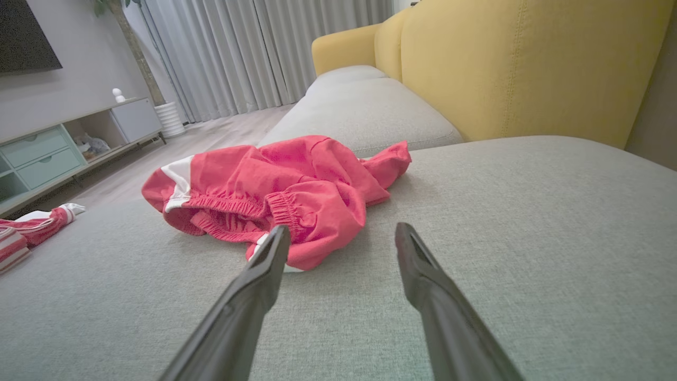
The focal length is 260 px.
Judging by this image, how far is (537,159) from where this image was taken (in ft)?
1.072

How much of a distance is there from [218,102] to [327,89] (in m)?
2.904

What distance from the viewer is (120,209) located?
0.439 meters

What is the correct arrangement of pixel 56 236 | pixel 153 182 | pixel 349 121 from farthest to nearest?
pixel 349 121
pixel 56 236
pixel 153 182

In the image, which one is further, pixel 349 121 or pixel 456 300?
pixel 349 121

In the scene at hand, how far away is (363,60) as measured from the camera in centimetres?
248.7

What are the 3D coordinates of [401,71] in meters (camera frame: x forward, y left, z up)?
(1.491, -0.359, 0.810)

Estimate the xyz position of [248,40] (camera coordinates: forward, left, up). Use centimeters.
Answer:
(316.1, 110.8, 210.9)

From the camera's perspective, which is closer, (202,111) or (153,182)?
(153,182)

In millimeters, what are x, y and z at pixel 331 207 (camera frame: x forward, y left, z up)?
(200, 5, 3)

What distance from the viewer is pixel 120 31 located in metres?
2.679

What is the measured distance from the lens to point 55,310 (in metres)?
0.237

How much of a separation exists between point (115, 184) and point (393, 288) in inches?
94.99

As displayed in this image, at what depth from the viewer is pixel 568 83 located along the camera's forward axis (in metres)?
0.470

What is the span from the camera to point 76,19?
221.4cm

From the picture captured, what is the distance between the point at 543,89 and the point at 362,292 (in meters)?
0.551

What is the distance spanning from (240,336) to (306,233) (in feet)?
0.503

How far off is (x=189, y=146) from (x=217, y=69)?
1494mm

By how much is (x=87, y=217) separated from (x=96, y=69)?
303.8cm

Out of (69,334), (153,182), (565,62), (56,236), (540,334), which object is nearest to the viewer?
(540,334)

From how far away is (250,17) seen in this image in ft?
9.956

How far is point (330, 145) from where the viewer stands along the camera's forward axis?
0.266m

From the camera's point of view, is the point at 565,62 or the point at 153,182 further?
the point at 565,62
